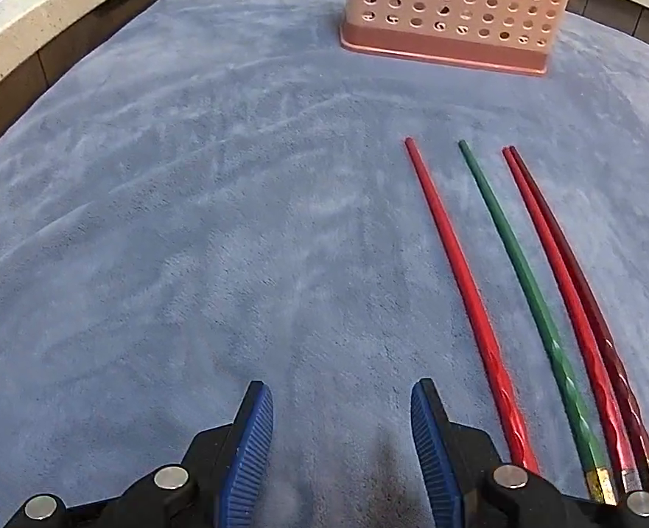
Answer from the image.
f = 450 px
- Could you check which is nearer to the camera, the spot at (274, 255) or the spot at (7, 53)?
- The spot at (274, 255)
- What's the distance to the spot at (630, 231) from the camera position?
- Approximately 23.0cm
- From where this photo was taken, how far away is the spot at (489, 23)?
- Approximately 30.9cm
